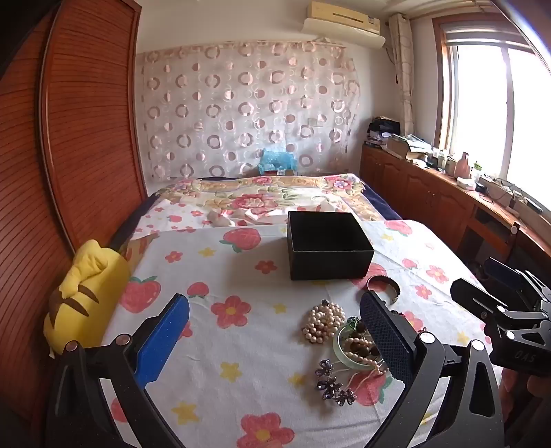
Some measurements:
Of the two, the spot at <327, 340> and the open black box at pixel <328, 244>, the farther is the open black box at pixel <328, 244>.
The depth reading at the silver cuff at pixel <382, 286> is 0.31m.
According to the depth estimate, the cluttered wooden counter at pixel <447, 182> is 1.07m from the camera.
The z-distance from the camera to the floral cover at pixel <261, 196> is 1.29m.
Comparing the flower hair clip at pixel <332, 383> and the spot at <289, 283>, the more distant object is the spot at <289, 283>.
